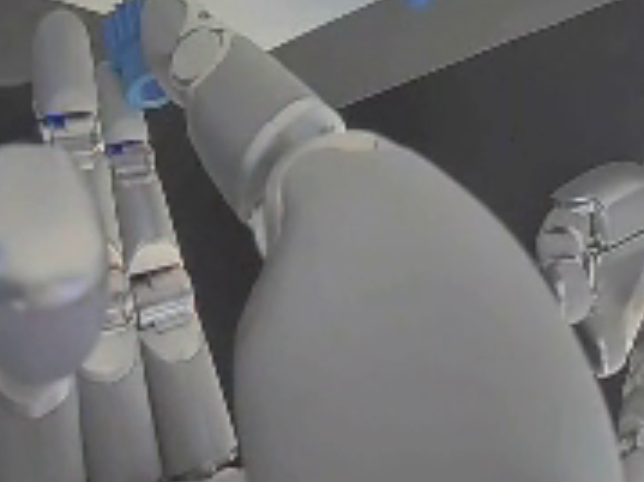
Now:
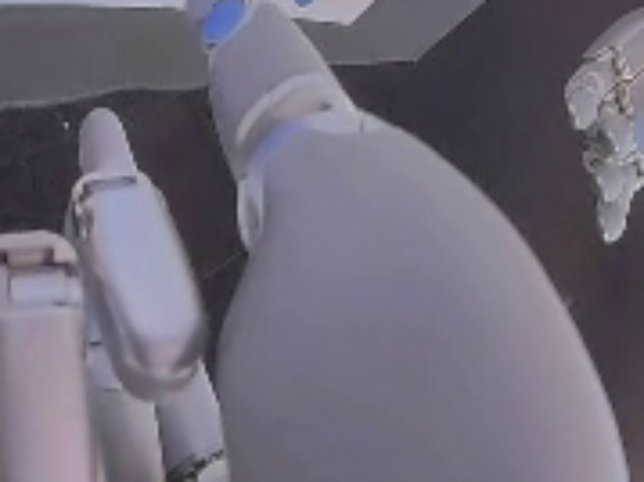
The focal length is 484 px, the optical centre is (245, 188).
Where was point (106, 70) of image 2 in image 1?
out of view
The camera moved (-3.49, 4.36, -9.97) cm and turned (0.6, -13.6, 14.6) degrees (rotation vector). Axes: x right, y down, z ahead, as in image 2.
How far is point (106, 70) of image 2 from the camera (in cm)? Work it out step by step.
Match in image 1: out of view, so can't triangulate
Depth by eye ≈ 25.4 cm
